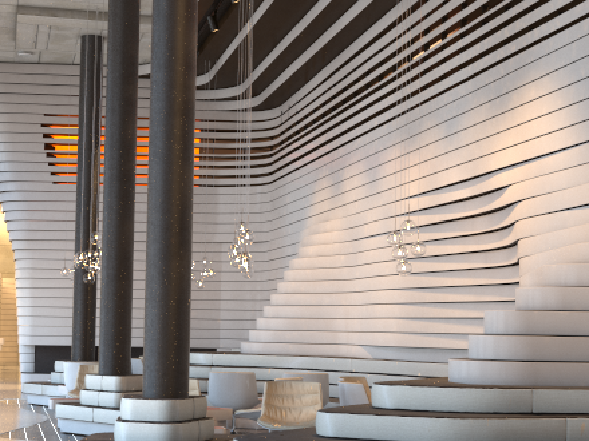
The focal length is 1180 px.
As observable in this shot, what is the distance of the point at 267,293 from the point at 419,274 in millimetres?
7575

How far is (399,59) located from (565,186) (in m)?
5.15

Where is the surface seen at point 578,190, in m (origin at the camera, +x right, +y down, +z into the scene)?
(2.37, -0.25, 9.86)

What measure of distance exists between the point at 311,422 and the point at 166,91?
368cm

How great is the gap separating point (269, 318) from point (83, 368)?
2890 millimetres

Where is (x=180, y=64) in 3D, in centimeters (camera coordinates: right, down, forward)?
(-92, -126, 957)

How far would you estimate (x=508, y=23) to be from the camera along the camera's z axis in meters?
11.7

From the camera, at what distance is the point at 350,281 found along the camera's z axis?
16.3 metres

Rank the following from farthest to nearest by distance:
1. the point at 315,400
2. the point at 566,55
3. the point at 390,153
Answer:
the point at 390,153, the point at 315,400, the point at 566,55

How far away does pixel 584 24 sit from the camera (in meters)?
9.98

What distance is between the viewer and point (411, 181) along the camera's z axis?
1406cm

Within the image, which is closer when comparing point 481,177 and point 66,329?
point 481,177

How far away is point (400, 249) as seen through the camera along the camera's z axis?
40.1ft

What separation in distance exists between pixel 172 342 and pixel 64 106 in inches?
533

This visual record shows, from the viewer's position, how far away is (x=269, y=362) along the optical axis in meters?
16.6

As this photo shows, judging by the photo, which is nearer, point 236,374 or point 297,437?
point 297,437

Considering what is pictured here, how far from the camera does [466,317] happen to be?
1338 centimetres

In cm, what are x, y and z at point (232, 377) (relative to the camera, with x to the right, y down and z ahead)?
(-74, 187, 1396)

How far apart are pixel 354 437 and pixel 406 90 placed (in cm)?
739

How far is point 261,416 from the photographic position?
1140cm

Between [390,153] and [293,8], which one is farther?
[293,8]

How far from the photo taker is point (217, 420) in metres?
13.1

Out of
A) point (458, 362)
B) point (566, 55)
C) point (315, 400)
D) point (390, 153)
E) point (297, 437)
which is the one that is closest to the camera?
point (297, 437)
